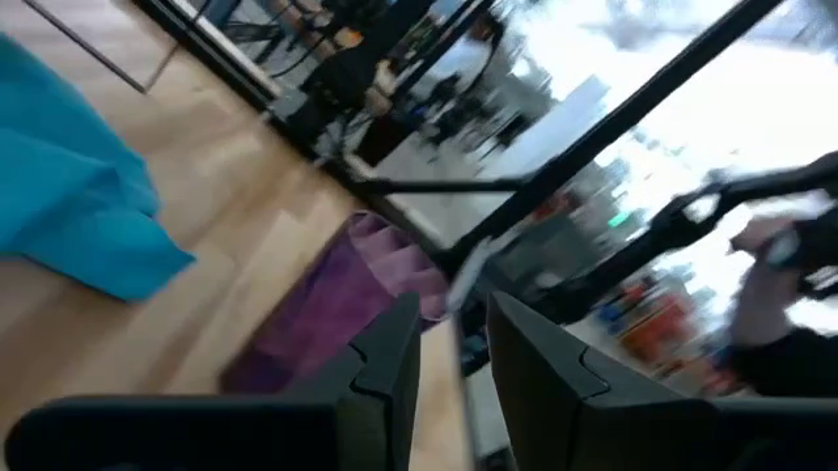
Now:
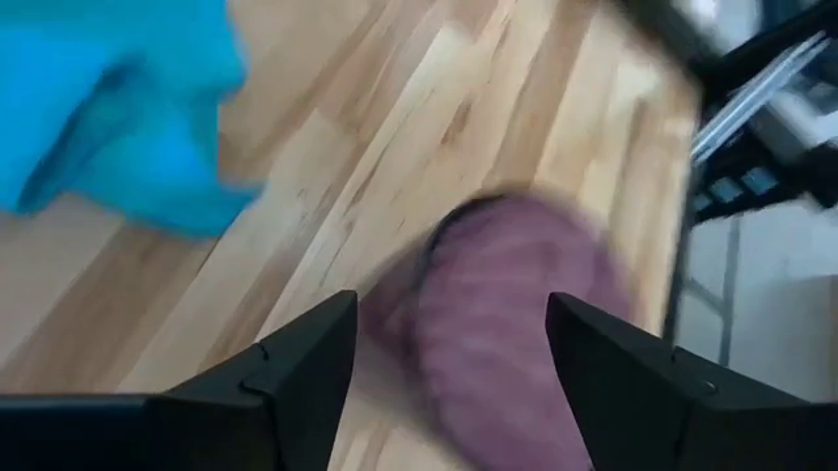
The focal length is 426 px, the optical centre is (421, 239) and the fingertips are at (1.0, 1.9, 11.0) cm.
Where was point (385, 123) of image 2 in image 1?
[253, 257]
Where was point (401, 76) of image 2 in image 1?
[259, 234]
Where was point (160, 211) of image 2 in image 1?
[110, 271]
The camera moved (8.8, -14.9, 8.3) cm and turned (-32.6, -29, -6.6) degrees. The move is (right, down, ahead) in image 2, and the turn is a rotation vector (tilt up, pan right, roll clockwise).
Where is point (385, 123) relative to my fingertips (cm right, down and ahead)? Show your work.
Same point in image 1: (253, 257)
Lens distortion: small
Without the rotation = (253, 257) rotated by (32.6, 29, 6.6) degrees = (489, -15)
Shift in y = -15 - 123 = -138 px
Pixels from centre = -15 - 239 = -254 px
Depth = (focal length * move down - pixels from centre * move ahead) / shift = (426 * (-14.9) - (-254) * 8.3) / (-138) = (-6347.4 - (-2108.2)) / (-138) = -4239.2 / (-138) = 30.7 cm
Right of the camera = (x - centre x) * depth / focal length = (385 - 421) * 30.7 / 426 = -2.6 cm
Down from the camera = (y - centre y) * depth / focal length = (123 - 239) * 30.7 / 426 = -8.4 cm
Offset = (right, down, depth) - fingertips = (-2.6, -8.4, 30.7) - (1.0, 1.9, 11.0) = (-3.6, -10.3, 19.7) cm
Is that point where the fingertips would close? no
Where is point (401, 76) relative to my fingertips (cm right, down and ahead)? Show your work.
Same point in image 1: (259, 234)
Lens distortion: small
Without the rotation = (259, 234) rotated by (32.6, 29, 6.6) degrees = (497, -46)
Shift in y = -46 - 76 = -122 px
Pixels from centre = -46 - 239 = -285 px
Depth = (focal length * move down - pixels from centre * move ahead) / shift = (426 * (-14.9) - (-285) * 8.3) / (-122) = (-6347.4 - (-2365.5)) / (-122) = -3981.9 / (-122) = 32.6 cm
Right of the camera = (x - centre x) * depth / focal length = (401 - 421) * 32.6 / 426 = -1.5 cm
Down from the camera = (y - centre y) * depth / focal length = (76 - 239) * 32.6 / 426 = -12.5 cm
Offset = (right, down, depth) - fingertips = (-1.5, -12.5, 32.6) - (1.0, 1.9, 11.0) = (-2.5, -14.4, 21.6) cm
Is that point where the fingertips would close? no
